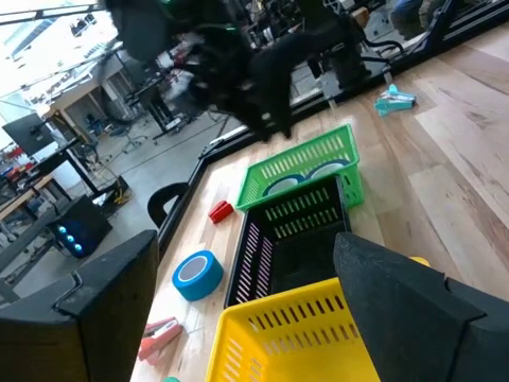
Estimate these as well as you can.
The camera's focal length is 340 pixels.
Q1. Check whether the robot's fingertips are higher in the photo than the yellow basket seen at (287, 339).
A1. yes

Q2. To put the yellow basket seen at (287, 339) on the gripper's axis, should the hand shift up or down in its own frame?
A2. down

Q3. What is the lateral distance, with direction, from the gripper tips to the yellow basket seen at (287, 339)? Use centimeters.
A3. 4.4cm to the right

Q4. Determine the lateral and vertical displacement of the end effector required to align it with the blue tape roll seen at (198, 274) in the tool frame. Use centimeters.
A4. 3.5cm to the left; 17.3cm down

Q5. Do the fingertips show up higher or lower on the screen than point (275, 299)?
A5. higher

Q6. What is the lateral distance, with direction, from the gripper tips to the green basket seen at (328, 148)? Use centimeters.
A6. 13.4cm to the right

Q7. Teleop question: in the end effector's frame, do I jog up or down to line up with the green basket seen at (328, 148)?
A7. down

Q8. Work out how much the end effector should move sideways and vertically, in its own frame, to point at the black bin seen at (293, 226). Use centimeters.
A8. 7.5cm to the right; 11.7cm down

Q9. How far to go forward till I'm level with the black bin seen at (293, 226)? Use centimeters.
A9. around 26.8cm

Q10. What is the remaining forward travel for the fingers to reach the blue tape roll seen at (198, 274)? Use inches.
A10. around 10.0in

